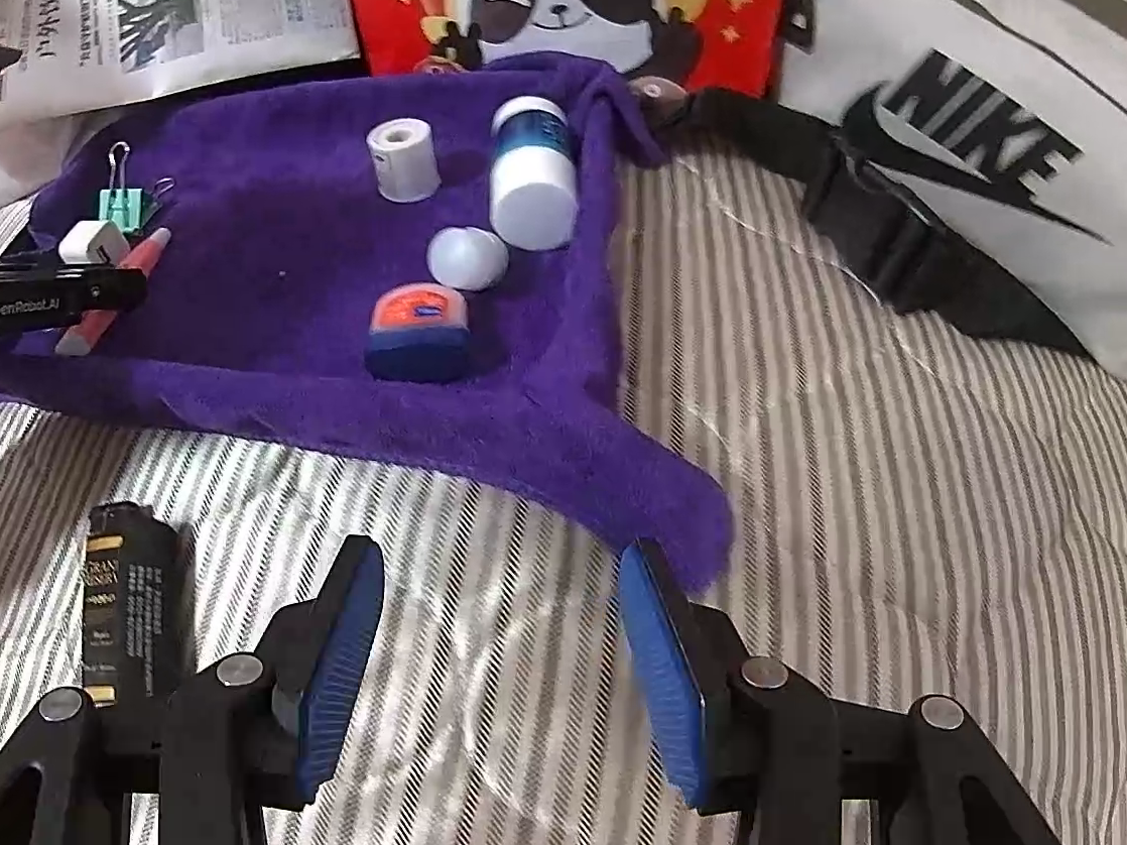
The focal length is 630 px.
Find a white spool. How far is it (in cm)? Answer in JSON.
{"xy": [401, 143], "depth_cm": 26.3}
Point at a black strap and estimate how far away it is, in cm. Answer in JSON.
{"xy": [889, 238], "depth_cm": 21.3}
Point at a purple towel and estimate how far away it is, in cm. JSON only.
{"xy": [245, 339], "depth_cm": 24.2}
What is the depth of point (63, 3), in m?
0.261
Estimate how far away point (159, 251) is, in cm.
28.1
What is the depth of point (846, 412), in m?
0.200
